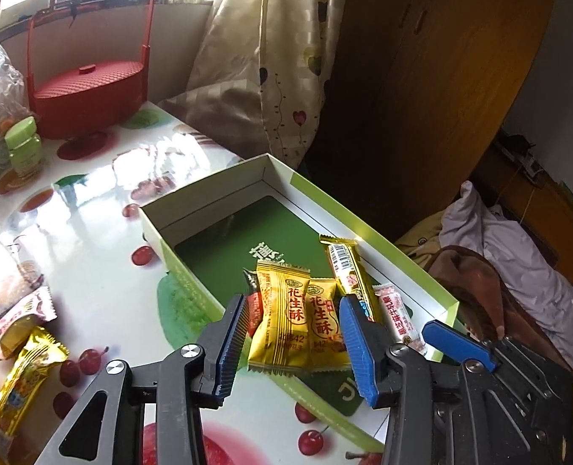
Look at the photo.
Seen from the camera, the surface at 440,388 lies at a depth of 61 mm.
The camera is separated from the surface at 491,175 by 901 mm.
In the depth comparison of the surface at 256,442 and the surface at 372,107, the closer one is the surface at 256,442.
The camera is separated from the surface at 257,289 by 176 mm.
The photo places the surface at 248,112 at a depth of 575 mm.
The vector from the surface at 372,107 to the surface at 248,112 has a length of 443 mm.
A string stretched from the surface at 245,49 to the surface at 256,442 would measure 774 mm.
